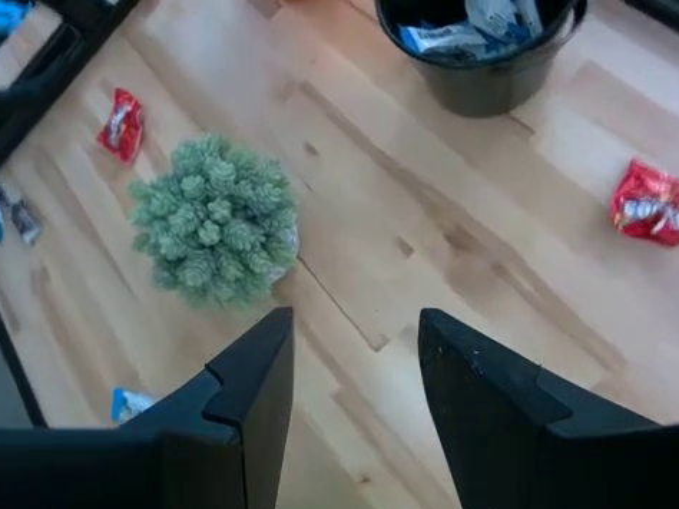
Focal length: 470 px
<question>Fingertips: closer than 20 cm to the shiny red candy wrapper at 668,210?</question>
<answer>no</answer>
